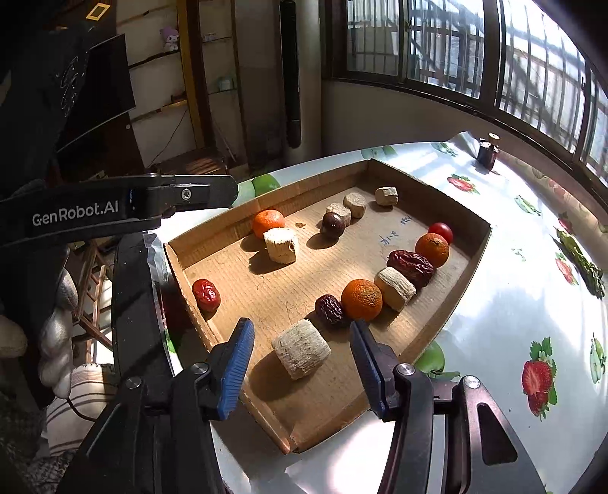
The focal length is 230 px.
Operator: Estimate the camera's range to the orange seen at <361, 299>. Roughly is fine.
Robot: 0.16 m
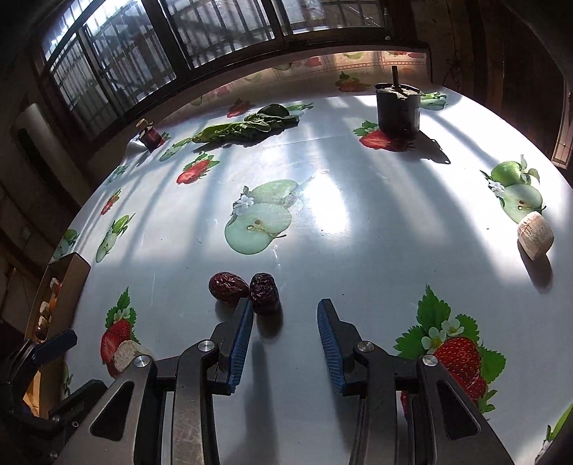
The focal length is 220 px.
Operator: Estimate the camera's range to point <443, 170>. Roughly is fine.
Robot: 0.17 m
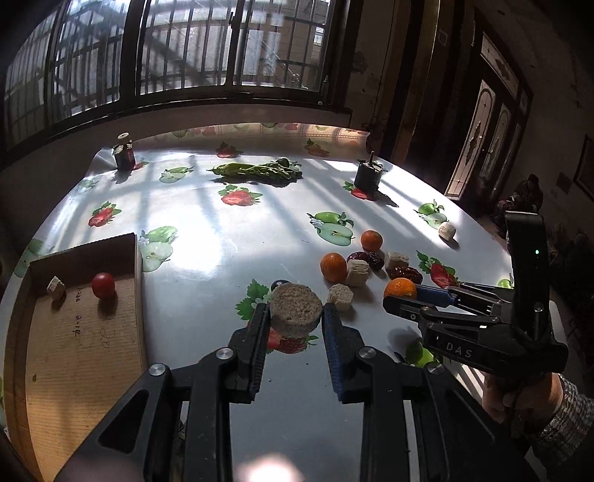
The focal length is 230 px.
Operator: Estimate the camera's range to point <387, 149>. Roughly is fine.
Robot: 1.37 m
